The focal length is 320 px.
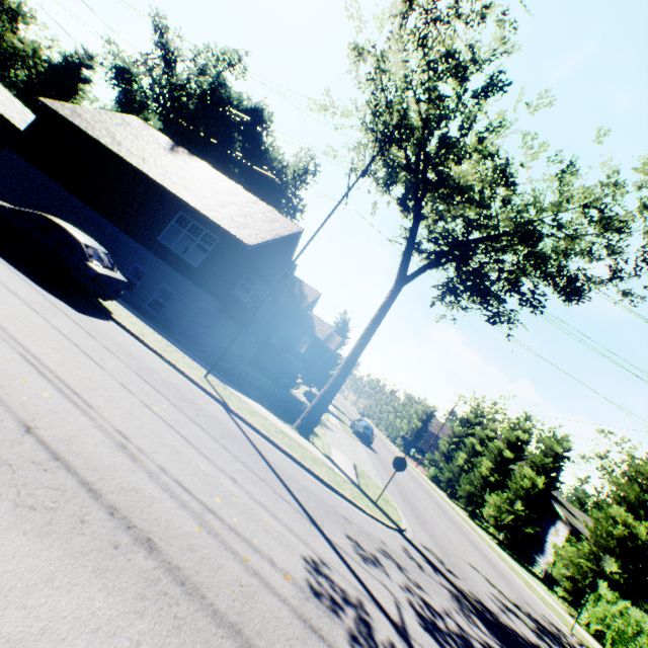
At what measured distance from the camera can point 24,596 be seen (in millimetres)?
2342

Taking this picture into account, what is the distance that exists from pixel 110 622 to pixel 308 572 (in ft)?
10.3

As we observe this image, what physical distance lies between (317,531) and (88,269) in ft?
31.8

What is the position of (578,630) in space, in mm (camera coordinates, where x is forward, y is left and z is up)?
(15062, -11838, -14239)

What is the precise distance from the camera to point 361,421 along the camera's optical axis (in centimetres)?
3008

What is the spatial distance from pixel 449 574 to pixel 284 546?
7440 mm

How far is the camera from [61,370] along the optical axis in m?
5.55

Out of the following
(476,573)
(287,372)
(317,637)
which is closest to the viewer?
(317,637)

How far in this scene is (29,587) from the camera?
241 centimetres

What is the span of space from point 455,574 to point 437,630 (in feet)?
16.6

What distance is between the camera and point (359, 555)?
267 inches

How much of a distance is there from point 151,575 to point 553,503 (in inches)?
1399

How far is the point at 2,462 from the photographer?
3.21 meters

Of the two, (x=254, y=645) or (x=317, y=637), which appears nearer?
(x=254, y=645)

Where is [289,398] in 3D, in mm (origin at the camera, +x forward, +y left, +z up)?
(16312, 1759, -3747)

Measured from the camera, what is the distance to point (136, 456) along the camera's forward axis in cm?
474

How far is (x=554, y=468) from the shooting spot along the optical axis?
2631 centimetres

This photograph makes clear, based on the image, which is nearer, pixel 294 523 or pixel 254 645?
pixel 254 645

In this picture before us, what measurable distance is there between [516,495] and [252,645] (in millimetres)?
30895

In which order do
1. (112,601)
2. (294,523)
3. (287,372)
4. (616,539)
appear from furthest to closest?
(287,372)
(616,539)
(294,523)
(112,601)

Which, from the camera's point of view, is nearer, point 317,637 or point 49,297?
point 317,637

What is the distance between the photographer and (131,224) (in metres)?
18.3

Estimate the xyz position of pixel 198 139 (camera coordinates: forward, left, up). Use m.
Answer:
(42.47, 16.39, 24.22)
